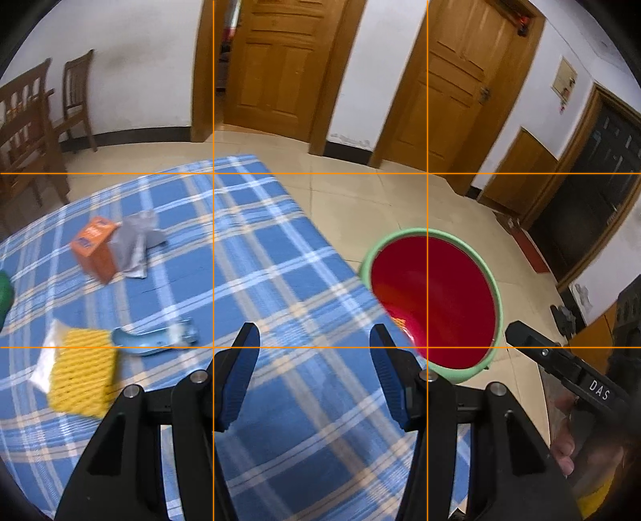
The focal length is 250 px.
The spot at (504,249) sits 5.0 feet from the camera.
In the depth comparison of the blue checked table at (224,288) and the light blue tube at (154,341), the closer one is the light blue tube.
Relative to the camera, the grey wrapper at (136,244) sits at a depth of 0.6 feet.
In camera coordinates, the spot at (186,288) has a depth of 0.7 feet.
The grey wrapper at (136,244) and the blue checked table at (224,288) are 0.3 feet apart.
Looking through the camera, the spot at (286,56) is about 4.2 feet away.
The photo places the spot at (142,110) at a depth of 3.9 feet.
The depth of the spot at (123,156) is 4.1 feet.
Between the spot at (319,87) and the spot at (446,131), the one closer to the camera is the spot at (319,87).
